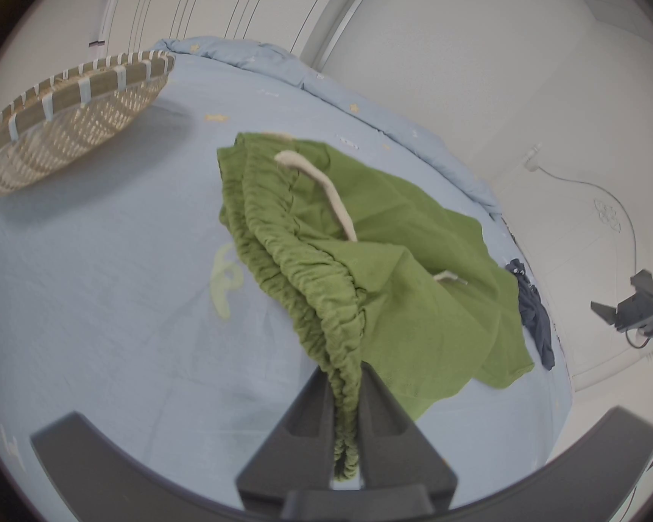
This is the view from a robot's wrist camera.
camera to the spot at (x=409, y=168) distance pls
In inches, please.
17.9
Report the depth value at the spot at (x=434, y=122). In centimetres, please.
126.4
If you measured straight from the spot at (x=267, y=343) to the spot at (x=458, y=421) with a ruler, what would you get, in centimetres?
19.0
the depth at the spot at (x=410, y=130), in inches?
22.9
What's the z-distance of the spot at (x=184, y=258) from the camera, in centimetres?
11.3
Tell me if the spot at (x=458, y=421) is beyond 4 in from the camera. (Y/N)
Y
